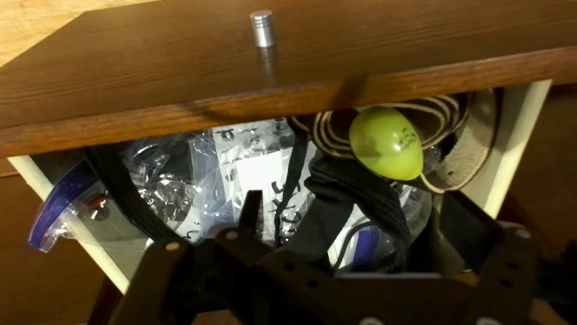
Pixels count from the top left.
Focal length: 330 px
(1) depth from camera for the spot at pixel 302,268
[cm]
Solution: 9 centimeters.
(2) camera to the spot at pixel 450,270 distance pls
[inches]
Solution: 10 inches.
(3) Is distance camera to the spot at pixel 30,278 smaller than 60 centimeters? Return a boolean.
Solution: True
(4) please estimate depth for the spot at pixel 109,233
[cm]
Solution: 24 centimeters.
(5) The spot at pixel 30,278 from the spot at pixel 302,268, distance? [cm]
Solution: 32 centimeters.
